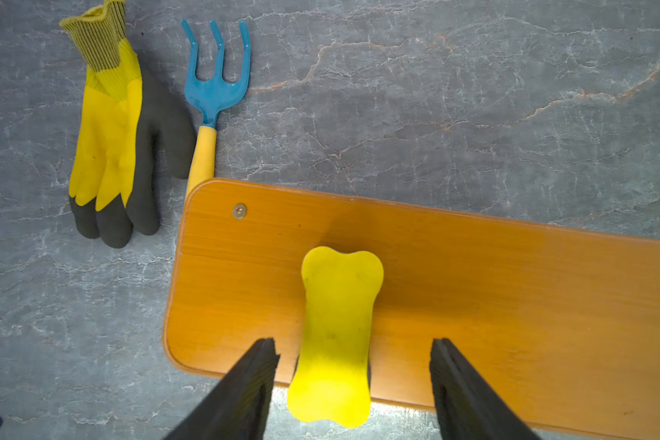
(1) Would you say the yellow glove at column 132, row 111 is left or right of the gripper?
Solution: Left, judging by the image.
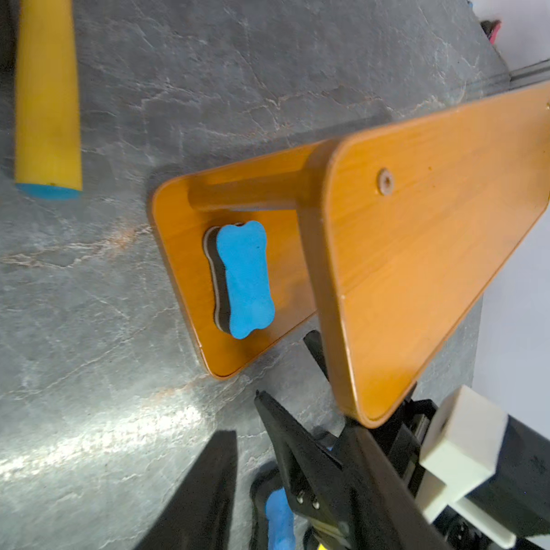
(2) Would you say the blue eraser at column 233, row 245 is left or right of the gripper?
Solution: Left, judging by the image.
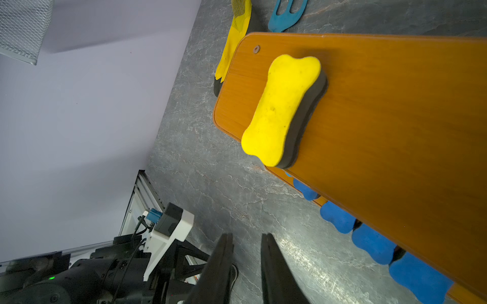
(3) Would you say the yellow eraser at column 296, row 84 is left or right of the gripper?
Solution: Right, judging by the image.
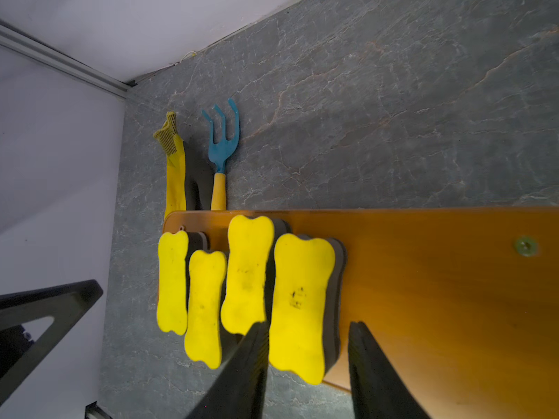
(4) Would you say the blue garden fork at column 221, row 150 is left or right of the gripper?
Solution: Left, judging by the image.
